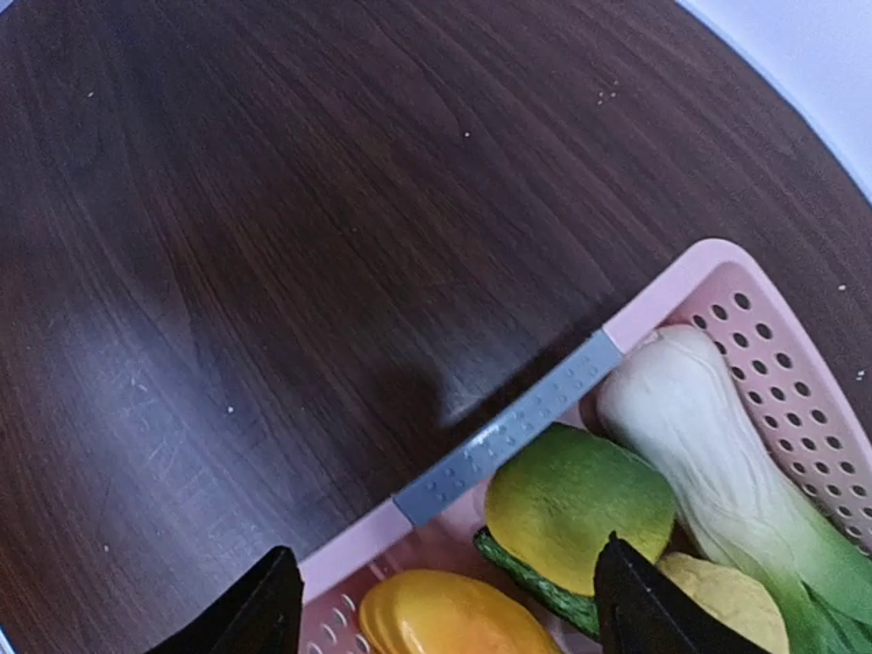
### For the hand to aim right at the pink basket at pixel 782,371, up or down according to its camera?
Up

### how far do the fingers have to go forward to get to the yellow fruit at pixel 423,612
3.0 cm

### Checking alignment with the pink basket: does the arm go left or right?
Right

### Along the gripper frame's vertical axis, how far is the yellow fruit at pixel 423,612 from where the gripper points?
Down by 6.9 cm

